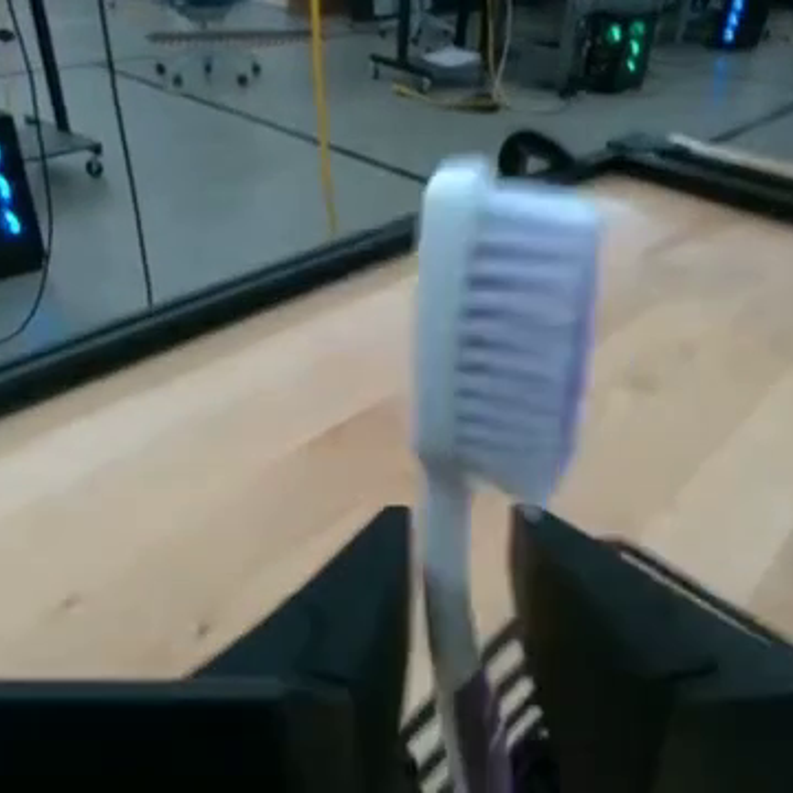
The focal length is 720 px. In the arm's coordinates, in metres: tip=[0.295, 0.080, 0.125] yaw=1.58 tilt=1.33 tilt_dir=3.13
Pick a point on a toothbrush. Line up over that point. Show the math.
Toothbrush: at (498, 331)
Going straight down, the gripper lands at: (454, 527)
Error right in the picture ≈ 0.001 m
Error up in the picture ≈ -0.004 m
Picture right, in the arm's axes = (cos(yaw), sin(yaw)) = (cos(1.58), sin(1.58)) = (-0.009, 1.000)
Picture up, in the arm's axes = (-sin(yaw), cos(yaw)) = (-1.000, -0.009)
Move = error right · picture right + error up · picture up = 0.001 · (-0.009, 1.000) + (-0.004) · (-1.000, -0.009) = (0.004, 0.001) m
Goal = tip + move = (0.295, 0.080) + (0.004, 0.001) = (0.299, 0.081) m
Distance to move = √(0.004² + 0.001²) = 0.004 m
Already lined up (within 0.02 m)? 0.004 < 0.02, so yes
